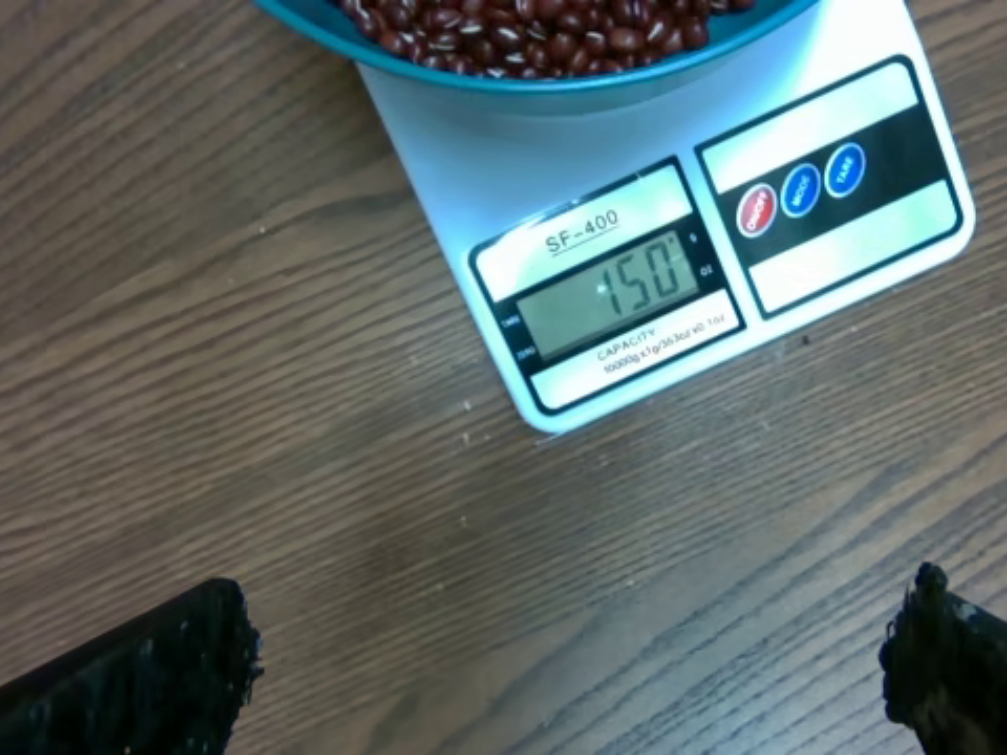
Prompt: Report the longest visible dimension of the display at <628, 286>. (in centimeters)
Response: ~5.2 cm

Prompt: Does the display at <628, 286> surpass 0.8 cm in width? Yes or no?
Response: Yes

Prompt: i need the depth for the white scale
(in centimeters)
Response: ~20.3 cm

